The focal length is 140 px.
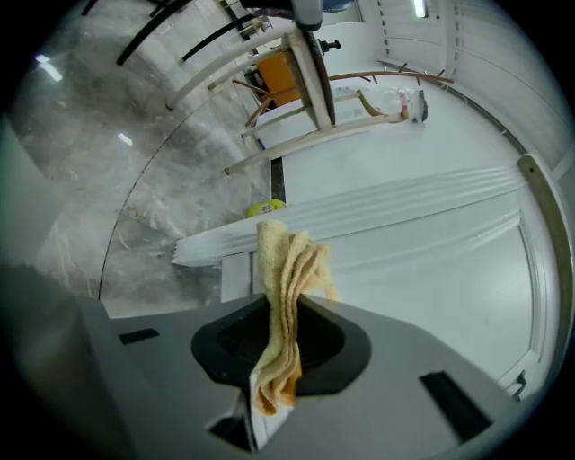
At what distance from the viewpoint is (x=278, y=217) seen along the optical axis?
6.60 inches

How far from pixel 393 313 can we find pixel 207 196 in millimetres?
468

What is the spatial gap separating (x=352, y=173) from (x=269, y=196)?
0.525 m

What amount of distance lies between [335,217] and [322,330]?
4.21 inches

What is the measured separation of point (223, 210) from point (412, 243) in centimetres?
46.7

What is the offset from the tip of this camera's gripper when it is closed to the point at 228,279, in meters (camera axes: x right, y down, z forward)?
(-0.071, 0.014, 0.057)

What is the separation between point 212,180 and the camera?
0.395 metres

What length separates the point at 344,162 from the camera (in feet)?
2.517

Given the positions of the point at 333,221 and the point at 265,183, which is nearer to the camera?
the point at 333,221

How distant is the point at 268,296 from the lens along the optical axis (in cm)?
9.6

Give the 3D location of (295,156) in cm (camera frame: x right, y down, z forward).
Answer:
(5.4, -53.7, 93.7)

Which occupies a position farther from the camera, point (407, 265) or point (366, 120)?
point (366, 120)

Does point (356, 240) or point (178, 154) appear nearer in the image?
point (356, 240)

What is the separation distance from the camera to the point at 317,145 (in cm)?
89.7

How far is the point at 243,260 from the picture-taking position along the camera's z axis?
165mm

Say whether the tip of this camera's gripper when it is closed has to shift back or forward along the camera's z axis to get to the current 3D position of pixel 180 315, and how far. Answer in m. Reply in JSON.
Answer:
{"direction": "back", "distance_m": 0.055}

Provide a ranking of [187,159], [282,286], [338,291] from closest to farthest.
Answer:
[282,286] < [338,291] < [187,159]

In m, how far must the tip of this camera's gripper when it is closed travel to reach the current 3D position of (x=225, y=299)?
0.097

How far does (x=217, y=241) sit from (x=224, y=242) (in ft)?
0.048

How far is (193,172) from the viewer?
1.063 ft

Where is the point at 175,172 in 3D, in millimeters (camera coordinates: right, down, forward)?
(-281, -140, 268)

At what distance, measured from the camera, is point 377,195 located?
5.15 inches

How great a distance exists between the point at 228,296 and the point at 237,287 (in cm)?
1.8

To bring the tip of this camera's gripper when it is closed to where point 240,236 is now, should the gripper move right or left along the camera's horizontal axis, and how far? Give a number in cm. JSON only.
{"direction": "left", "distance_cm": 5.8}

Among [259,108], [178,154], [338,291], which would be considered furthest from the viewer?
[259,108]

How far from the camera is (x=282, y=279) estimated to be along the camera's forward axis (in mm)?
97

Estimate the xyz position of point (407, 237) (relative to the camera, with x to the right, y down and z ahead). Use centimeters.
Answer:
(11.6, 0.9, 10.7)
